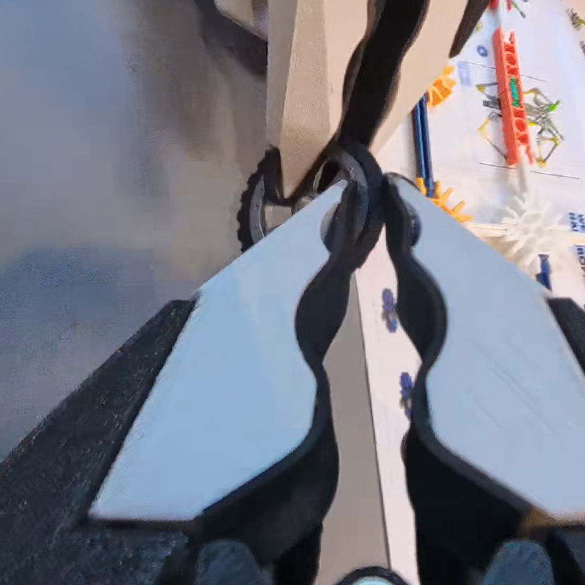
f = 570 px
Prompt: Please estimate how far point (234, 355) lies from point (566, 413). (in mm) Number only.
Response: 47

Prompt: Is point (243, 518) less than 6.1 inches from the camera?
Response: yes

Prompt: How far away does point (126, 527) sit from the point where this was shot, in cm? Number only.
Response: 6.9

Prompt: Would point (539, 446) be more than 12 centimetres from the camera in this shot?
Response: no

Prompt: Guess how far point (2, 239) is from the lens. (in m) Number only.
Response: 0.165

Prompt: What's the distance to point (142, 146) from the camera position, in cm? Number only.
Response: 18.6

